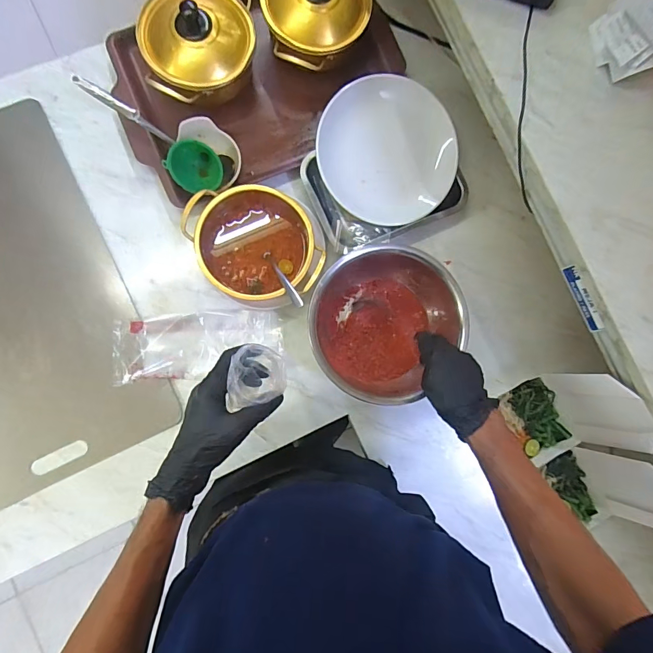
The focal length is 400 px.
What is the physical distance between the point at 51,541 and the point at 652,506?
872 mm

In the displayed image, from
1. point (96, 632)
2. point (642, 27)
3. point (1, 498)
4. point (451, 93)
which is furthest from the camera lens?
point (451, 93)

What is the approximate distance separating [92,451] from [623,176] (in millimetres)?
860

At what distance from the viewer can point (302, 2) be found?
0.627m

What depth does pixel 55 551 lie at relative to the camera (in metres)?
0.609

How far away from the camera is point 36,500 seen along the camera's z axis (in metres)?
0.608

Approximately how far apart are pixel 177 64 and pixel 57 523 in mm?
722

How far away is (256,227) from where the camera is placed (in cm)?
66.4

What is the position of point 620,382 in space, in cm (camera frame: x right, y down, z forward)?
(39.5, 7.5, 53.8)

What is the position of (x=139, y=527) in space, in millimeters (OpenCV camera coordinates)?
(-178, 192, 381)

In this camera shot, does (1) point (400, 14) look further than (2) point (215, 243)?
Yes

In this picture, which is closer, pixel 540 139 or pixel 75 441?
pixel 540 139

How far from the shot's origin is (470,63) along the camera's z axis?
1.782ft

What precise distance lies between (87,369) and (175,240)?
0.253 meters

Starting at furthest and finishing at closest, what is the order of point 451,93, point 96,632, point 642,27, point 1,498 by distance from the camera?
point 451,93
point 1,498
point 642,27
point 96,632

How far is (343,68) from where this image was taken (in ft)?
2.295

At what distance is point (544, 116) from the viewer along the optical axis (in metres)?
0.509

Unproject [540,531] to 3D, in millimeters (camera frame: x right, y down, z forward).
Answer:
(210, 201, 392)

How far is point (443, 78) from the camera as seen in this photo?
71.0cm

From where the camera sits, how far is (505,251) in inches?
28.11

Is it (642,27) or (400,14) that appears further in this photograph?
(400,14)

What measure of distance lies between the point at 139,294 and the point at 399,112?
515 millimetres

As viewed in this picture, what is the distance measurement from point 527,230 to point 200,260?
56.6 cm
